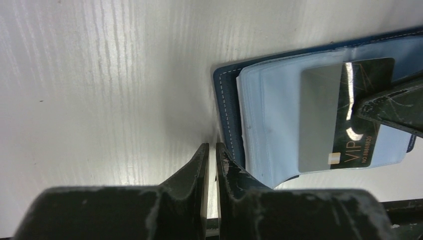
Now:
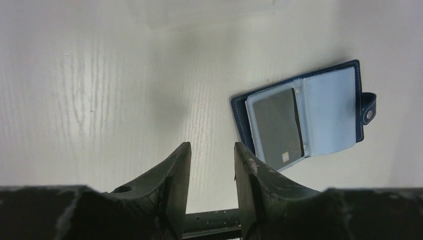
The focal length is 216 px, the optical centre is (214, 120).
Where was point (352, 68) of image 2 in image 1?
out of view
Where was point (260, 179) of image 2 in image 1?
on the gripper
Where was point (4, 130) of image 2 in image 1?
out of view
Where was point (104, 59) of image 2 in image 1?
[42, 16]
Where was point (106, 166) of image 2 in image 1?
[85, 172]
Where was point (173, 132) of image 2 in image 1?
[174, 128]
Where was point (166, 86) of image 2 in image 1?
[158, 60]
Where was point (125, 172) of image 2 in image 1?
[112, 178]
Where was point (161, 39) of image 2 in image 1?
out of view
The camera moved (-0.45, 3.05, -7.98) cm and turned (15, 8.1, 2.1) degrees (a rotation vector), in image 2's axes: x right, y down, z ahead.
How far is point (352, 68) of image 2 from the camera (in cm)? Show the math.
Same point in image 1: out of view, so can't triangulate
Estimated depth ~ 24.6 cm
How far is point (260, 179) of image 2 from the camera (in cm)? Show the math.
Same point in image 1: it moves with the camera, so can't triangulate
Estimated depth ~ 8.3 cm
